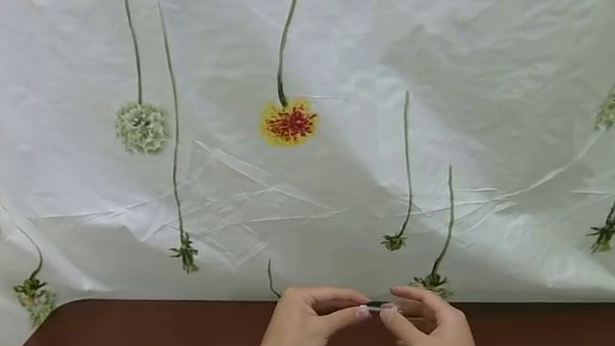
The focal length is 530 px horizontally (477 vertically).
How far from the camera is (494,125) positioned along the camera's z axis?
66.8 cm

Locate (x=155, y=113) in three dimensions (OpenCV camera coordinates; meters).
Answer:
(-0.193, -0.081, 0.699)

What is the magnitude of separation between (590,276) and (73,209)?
77.5 cm

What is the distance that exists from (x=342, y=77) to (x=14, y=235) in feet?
1.55

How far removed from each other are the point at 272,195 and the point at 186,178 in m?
0.12

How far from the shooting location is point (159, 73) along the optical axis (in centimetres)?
66.8

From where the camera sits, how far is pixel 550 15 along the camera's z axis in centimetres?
60.6

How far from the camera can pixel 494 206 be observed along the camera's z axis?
2.387 feet

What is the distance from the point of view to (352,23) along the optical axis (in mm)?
620

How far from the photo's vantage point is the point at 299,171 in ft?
2.24

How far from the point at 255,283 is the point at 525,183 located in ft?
1.38

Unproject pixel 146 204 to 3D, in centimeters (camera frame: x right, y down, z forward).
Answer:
(-23.0, 5.2, 76.1)

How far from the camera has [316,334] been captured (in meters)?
0.51

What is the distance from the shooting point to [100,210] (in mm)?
760

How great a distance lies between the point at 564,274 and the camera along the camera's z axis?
0.77 meters

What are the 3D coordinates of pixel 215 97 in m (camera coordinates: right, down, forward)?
(-0.109, -0.097, 0.657)
